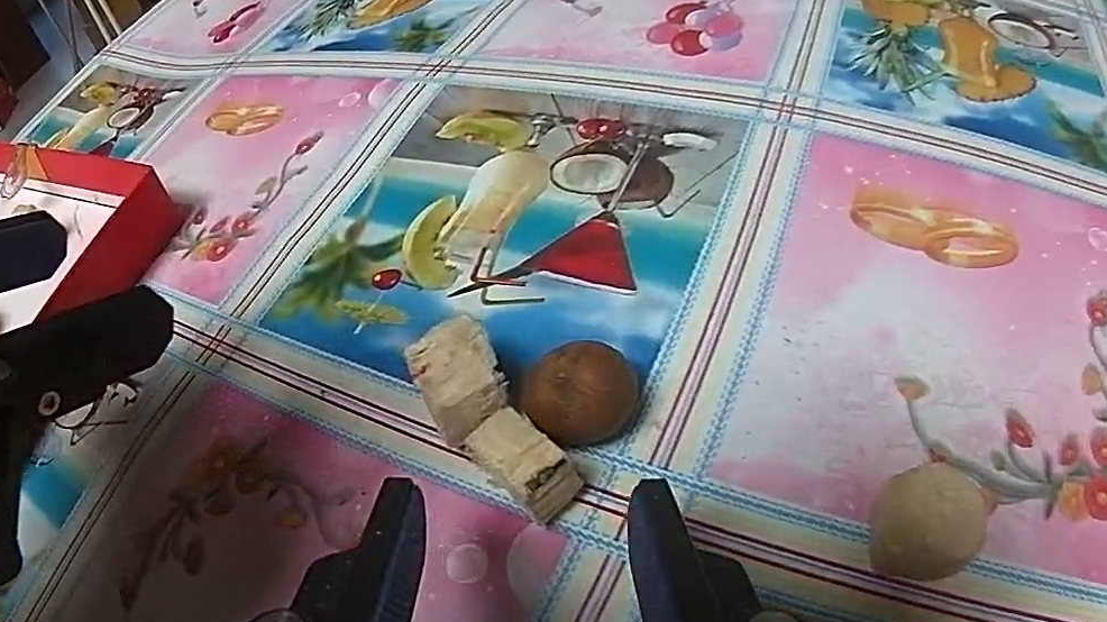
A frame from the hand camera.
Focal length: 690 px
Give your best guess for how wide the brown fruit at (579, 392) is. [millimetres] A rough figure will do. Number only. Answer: 24
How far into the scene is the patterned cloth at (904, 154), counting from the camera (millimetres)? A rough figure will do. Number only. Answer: 193
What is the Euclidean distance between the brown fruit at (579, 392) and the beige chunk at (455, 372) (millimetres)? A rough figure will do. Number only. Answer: 28
